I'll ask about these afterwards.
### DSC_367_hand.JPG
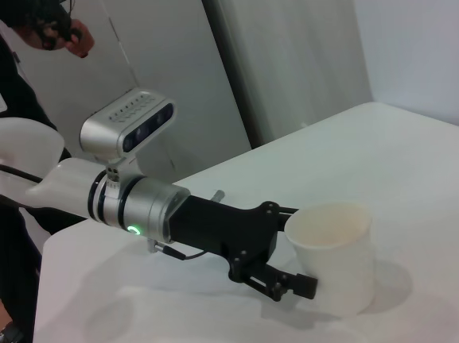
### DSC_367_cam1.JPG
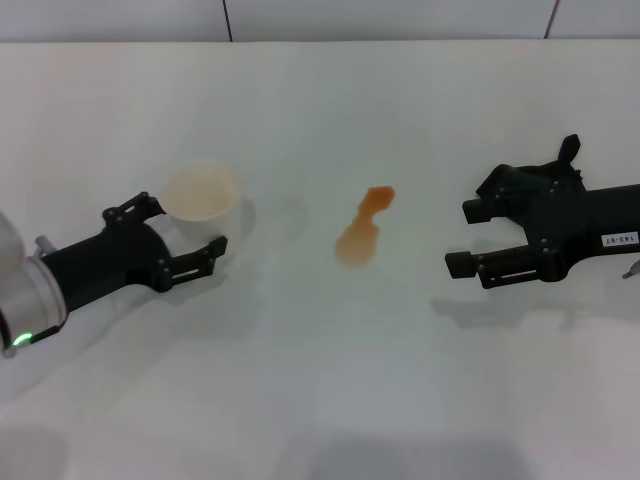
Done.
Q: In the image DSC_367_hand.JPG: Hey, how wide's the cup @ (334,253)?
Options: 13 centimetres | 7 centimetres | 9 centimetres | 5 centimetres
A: 7 centimetres
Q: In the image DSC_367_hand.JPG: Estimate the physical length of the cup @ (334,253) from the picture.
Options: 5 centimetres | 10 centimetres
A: 10 centimetres
